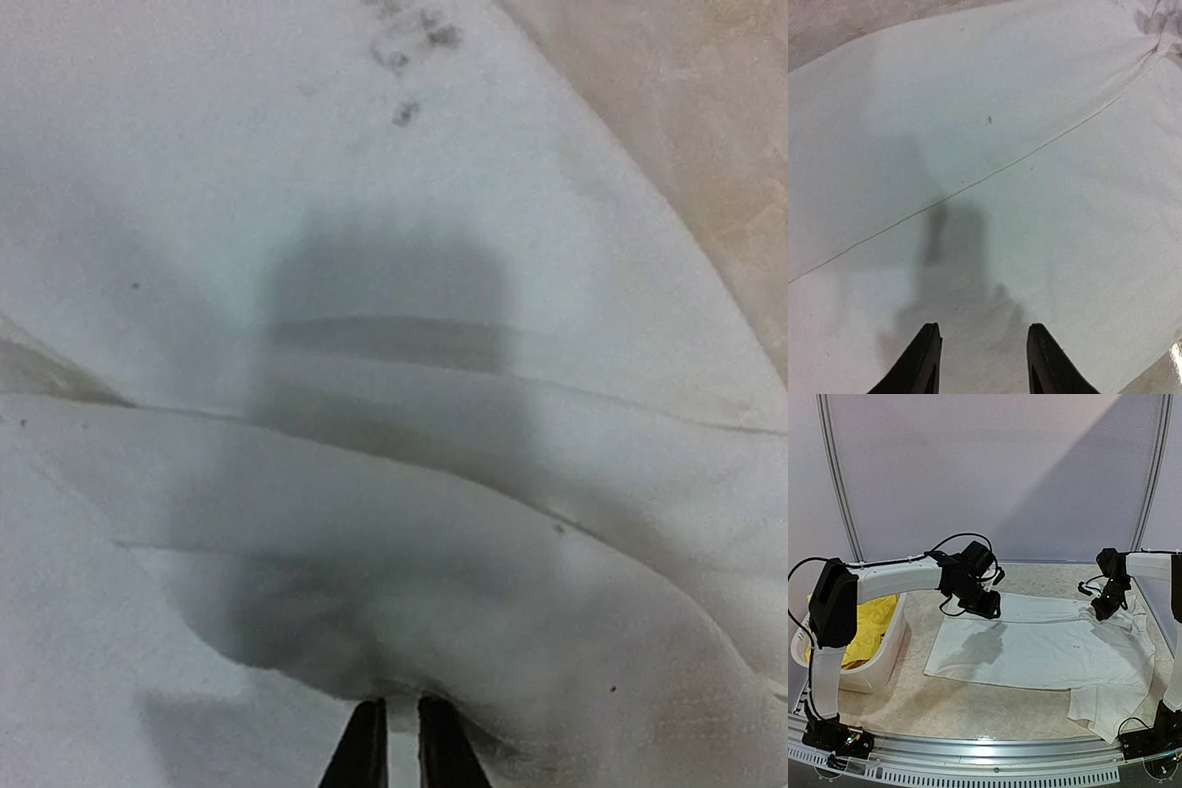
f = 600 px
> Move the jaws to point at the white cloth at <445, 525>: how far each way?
0.7 cm to the right and 3.4 cm up in the tool frame.
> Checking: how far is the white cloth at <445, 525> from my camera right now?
About 9.1 cm from the camera.
